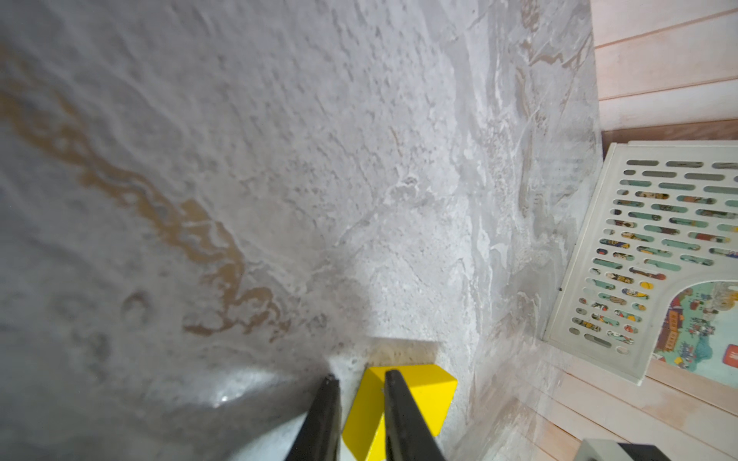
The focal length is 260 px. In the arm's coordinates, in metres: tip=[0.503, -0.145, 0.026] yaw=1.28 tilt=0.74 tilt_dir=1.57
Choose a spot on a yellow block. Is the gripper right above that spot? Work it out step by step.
Yellow block: at (431, 385)
Going straight down, the gripper lands at: (349, 370)
Error right in the picture ≈ 0.035 m
Error up in the picture ≈ -0.018 m
Picture right, in the arm's axes = (cos(yaw), sin(yaw)) = (cos(1.28), sin(1.28)) = (0.287, 0.958)
Picture up, in the arm's axes = (-sin(yaw), cos(yaw)) = (-0.958, 0.287)
Move = error right · picture right + error up · picture up = 0.035 · (0.287, 0.958) + (-0.018) · (-0.958, 0.287) = (0.027, 0.028) m
New position = tip + move = (0.503, -0.145) + (0.027, 0.028) = (0.530, -0.117) m
Length of the move = √(0.027² + 0.028²) = 0.039 m
Lined up (within 0.02 m)? 0.039 ≥ 0.02, so no
